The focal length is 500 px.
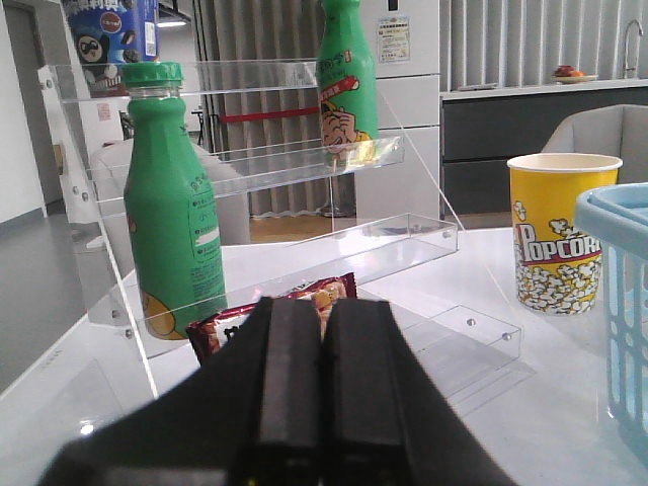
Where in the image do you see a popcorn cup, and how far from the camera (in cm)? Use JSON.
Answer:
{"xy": [559, 228], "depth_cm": 55.6}

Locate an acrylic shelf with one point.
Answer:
(303, 161)

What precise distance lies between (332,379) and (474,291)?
63.2 centimetres

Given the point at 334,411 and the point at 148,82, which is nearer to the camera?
the point at 334,411

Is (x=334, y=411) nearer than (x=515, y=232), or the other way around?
(x=334, y=411)

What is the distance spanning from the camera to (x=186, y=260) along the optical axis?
36.9 cm

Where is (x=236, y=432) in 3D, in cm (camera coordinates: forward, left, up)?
(6.5, 1.2, -2.8)

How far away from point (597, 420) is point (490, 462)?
0.42m

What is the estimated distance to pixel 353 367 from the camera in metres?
0.08

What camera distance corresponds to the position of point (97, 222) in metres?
0.40

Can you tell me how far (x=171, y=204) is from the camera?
0.36 meters

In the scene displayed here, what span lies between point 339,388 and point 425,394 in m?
0.01

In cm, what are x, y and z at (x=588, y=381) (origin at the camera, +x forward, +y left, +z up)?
(46.5, -24.5, -14.9)

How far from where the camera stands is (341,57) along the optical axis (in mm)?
522

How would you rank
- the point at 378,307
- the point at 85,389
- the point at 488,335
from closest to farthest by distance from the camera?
the point at 378,307, the point at 85,389, the point at 488,335

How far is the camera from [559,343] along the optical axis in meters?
0.53

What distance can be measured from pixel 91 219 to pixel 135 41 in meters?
0.17

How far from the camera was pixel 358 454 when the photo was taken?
0.214 feet

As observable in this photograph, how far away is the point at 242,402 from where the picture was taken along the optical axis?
72 mm
